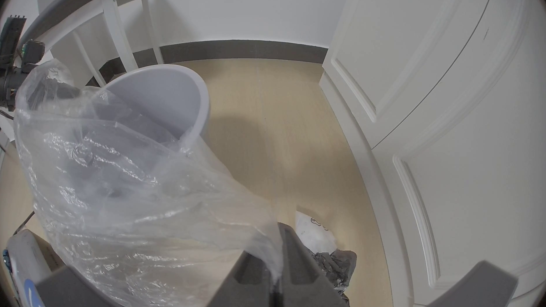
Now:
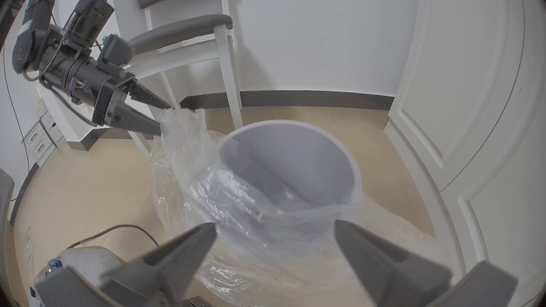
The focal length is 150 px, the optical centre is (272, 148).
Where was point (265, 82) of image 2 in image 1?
[187, 34]
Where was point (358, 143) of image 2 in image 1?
[285, 95]
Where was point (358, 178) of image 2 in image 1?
[199, 123]
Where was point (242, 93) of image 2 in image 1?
[162, 48]
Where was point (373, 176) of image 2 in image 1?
[297, 130]
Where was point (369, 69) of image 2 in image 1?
[306, 18]
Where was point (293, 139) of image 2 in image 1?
[166, 87]
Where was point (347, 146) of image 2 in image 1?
[272, 99]
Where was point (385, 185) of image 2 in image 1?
[310, 140]
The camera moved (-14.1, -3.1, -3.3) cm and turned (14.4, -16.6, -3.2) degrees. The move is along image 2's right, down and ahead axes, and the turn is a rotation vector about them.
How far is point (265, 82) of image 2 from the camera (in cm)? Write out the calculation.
In image 1: (187, 34)
Lens distortion: too large to triangulate
Depth by eye ≈ 73.5 cm
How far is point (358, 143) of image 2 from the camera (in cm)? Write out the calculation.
In image 1: (285, 95)
Lens distortion: too large to triangulate
Depth by eye ≈ 57.6 cm
